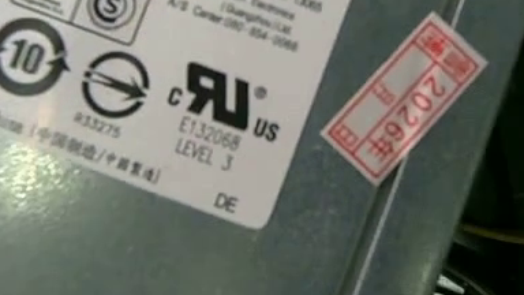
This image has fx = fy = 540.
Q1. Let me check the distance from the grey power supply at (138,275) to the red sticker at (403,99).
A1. The distance is about 3 cm.

